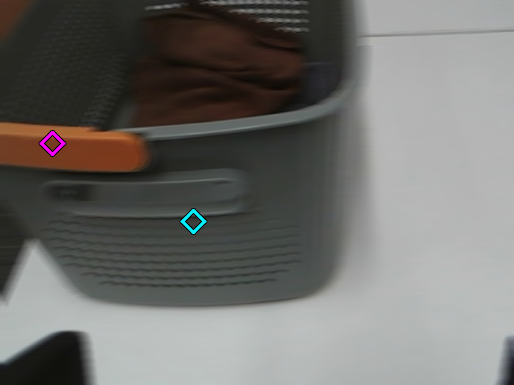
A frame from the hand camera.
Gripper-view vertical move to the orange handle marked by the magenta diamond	up
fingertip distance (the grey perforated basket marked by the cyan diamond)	213mm
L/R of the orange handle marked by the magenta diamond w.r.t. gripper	left
